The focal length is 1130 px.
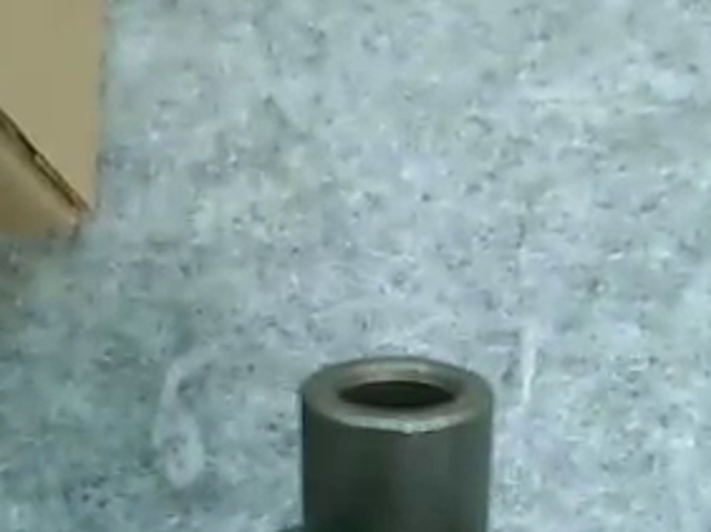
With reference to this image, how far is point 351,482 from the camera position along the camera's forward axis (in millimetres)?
103

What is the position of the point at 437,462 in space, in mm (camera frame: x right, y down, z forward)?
(7, 18, 102)

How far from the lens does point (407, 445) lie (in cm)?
10.1

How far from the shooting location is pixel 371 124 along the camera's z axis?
18.9cm

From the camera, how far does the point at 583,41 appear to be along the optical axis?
190mm

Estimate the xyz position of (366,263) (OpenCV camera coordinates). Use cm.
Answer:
(0.2, 0.0, 18.2)

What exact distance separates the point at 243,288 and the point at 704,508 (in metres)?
0.079

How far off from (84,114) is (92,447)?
0.052 meters

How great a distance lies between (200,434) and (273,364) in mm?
15

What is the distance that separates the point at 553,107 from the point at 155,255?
6.9 centimetres

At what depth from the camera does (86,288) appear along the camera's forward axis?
0.185 metres

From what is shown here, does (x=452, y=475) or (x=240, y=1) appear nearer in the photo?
(x=452, y=475)

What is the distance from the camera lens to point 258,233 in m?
0.185

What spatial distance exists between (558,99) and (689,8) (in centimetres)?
2.8

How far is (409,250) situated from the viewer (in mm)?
182

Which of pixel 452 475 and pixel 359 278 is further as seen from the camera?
pixel 359 278

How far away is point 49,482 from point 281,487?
3.5 centimetres

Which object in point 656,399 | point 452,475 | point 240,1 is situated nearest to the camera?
point 452,475

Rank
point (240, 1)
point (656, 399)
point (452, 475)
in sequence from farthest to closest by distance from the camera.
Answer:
point (240, 1) > point (656, 399) > point (452, 475)

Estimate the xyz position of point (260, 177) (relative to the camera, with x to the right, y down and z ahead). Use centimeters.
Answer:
(-1.5, -1.4, 18.8)

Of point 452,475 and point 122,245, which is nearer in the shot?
point 452,475

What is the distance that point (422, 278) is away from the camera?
18.0 centimetres

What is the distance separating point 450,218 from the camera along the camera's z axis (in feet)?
0.600
